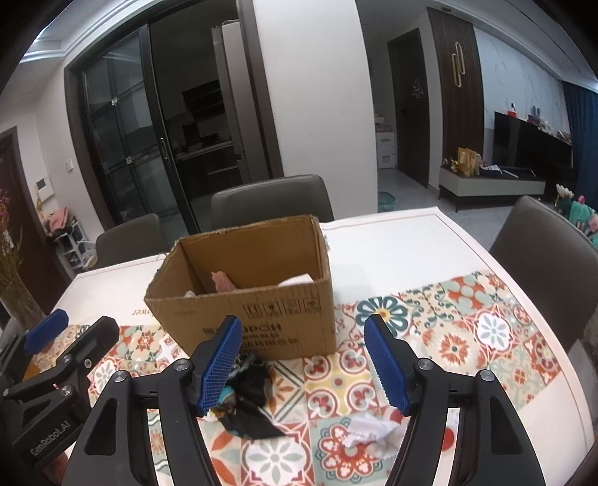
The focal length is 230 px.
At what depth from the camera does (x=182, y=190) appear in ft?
4.63

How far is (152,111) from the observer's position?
104.6 centimetres

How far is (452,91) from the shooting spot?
5.015 feet

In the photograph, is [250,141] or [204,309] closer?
[204,309]

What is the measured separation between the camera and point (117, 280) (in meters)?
0.56

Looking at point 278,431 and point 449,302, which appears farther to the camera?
point 449,302

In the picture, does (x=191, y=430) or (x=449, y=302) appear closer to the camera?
(x=191, y=430)

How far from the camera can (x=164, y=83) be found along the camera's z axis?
2.23 m

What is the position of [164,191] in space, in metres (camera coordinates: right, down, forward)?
(-1.014, -0.488, 1.422)

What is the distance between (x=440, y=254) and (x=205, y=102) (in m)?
3.58

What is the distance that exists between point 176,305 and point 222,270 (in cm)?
15.6

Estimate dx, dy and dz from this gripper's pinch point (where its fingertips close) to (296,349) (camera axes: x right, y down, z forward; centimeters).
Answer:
(-0.9, 8.7, 16.6)

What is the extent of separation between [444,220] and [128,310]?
875mm

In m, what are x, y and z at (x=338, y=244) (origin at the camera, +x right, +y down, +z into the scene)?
(0.085, -0.031, 0.537)

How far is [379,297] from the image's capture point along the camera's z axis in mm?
387

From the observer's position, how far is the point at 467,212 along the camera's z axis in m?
1.95

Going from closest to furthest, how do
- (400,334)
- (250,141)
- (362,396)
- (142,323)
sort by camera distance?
(362,396), (400,334), (142,323), (250,141)

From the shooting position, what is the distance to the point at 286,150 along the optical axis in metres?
1.25

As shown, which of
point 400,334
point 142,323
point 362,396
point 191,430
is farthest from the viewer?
point 142,323

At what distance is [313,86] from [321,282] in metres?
1.27

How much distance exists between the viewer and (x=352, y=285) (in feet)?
1.39

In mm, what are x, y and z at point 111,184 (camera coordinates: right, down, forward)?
(-1521, -588, 1299)

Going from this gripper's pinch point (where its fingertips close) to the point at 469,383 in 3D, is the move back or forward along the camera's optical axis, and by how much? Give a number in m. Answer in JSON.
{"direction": "back", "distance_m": 0.068}

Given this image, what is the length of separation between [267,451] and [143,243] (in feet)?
2.43

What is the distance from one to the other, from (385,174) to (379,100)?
1.31 m

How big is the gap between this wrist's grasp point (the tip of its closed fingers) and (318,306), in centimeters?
11.4

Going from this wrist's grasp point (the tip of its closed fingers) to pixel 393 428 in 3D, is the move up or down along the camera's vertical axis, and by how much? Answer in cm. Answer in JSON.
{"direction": "down", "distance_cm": 14.5}
